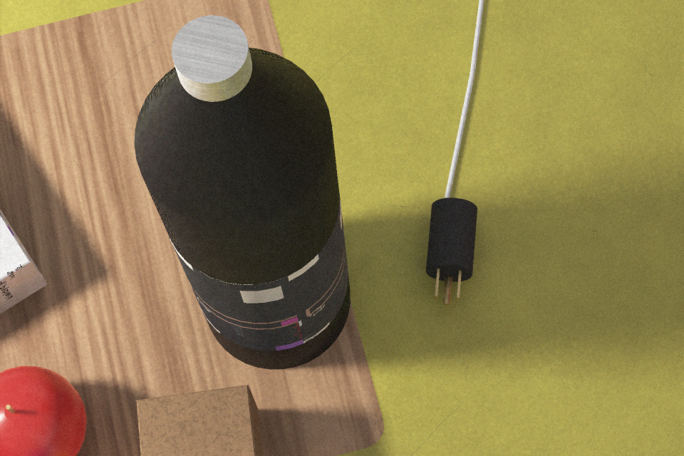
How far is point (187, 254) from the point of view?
0.652m

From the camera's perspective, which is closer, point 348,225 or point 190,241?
point 190,241

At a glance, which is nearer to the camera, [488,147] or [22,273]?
[22,273]

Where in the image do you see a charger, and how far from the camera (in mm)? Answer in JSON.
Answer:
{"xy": [451, 244], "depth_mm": 798}

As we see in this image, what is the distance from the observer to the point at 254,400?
30.50 inches

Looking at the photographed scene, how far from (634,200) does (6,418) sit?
0.392 meters

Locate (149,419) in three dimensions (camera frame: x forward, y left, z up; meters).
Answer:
(0.741, 0.104, -0.104)

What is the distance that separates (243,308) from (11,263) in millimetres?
171

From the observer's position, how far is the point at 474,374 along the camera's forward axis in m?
0.801

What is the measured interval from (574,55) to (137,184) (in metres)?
0.289

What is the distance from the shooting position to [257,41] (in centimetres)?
88.7

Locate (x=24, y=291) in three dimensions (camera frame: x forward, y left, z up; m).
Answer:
(0.820, 0.190, -0.038)

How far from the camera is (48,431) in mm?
743

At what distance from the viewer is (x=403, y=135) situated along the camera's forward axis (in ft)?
2.817

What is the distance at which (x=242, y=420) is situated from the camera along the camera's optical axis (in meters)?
0.739

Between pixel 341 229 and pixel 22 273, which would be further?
pixel 22 273

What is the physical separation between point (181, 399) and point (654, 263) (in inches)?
11.60

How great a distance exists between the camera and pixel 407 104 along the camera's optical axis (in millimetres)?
867
